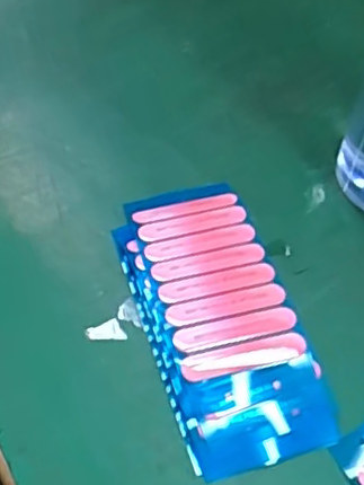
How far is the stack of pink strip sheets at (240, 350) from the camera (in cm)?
29.3
